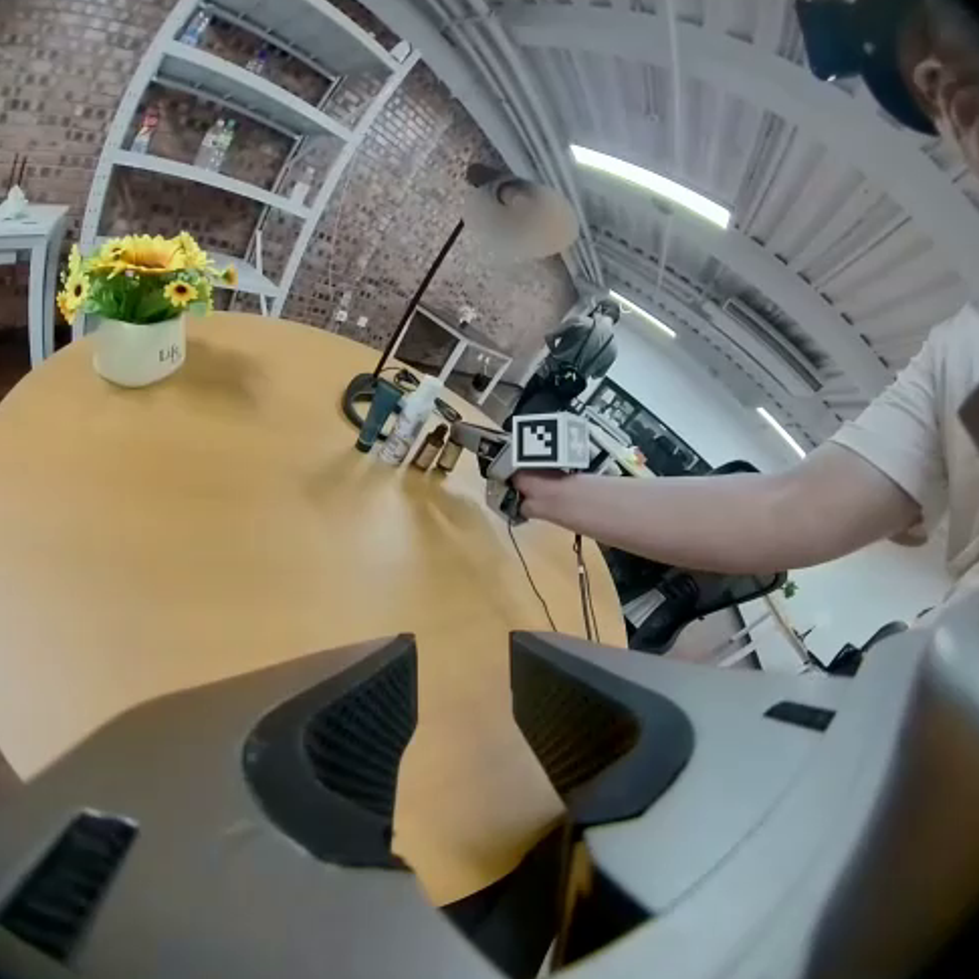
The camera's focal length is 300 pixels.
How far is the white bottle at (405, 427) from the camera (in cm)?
43.0
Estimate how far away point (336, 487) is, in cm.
35.5
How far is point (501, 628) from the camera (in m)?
0.326
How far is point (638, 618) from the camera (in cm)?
95.7
